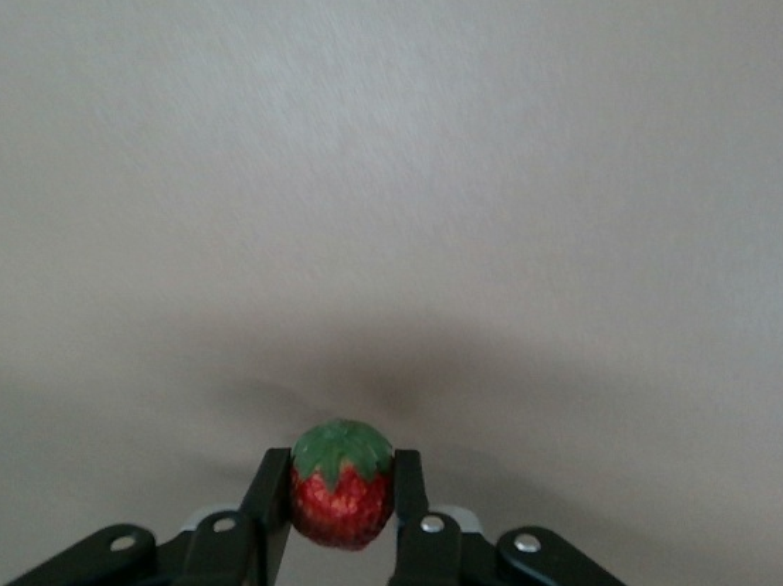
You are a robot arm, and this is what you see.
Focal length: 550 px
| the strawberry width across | 1.0 in |
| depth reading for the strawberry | 5.3 in |
